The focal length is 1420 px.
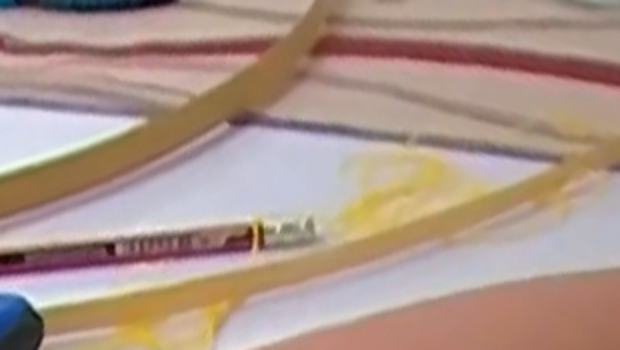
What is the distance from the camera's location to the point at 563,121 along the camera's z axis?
45.3cm

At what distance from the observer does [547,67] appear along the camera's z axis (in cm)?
49.3

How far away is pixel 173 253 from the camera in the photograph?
39.9cm

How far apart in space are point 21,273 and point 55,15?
0.233 metres

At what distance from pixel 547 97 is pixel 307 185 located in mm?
87

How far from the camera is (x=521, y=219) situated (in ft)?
1.337

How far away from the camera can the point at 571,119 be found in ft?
1.492

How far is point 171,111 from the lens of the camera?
509 millimetres

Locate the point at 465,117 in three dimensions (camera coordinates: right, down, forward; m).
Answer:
(0.051, -0.019, 0.470)

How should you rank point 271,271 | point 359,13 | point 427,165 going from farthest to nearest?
1. point 359,13
2. point 427,165
3. point 271,271

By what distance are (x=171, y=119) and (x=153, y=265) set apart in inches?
4.81

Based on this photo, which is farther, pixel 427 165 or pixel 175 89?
pixel 175 89

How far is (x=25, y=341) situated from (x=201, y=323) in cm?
4.6

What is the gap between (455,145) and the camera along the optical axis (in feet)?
1.522

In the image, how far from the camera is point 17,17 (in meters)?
0.615

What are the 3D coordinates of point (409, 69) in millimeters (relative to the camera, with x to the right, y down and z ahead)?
(35, -38, 509)

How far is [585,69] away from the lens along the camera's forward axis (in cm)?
48.8

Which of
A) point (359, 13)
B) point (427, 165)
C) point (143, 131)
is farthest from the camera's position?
point (359, 13)

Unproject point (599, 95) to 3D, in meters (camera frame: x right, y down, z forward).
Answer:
(0.098, -0.027, 0.476)

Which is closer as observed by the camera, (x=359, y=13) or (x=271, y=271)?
(x=271, y=271)

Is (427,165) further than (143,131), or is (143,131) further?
(143,131)

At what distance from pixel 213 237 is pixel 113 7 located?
0.225 m

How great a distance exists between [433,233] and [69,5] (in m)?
0.265
